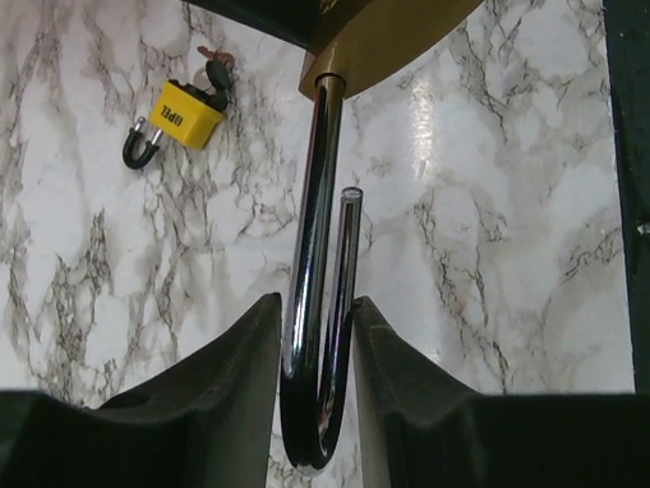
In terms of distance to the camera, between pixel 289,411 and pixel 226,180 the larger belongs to pixel 226,180.
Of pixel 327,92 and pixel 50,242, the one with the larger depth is pixel 50,242.
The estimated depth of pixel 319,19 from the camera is 12 centimetres.
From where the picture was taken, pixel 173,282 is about 38 centimetres away.
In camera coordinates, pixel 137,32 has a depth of 44 centimetres.
